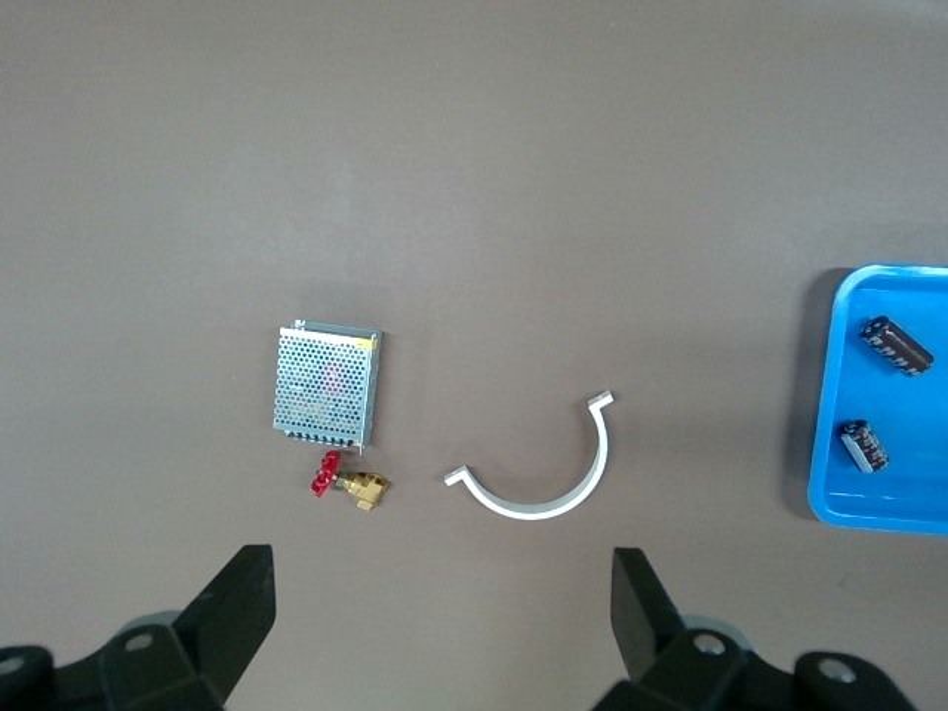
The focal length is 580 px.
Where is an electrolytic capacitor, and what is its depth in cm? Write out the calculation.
Location: (856, 436)
Edges: (848, 422), (878, 470)
Span in the image = √((878 − 848)² + (470 − 422)²) = 57 px
Actual span ≈ 5.4 cm
Distance from the camera = focal length × actual span / span in the image = 580 × 5.4 / 57 = 54.9 cm
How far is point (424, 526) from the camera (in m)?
0.650
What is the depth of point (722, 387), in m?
0.598
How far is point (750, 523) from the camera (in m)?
0.615
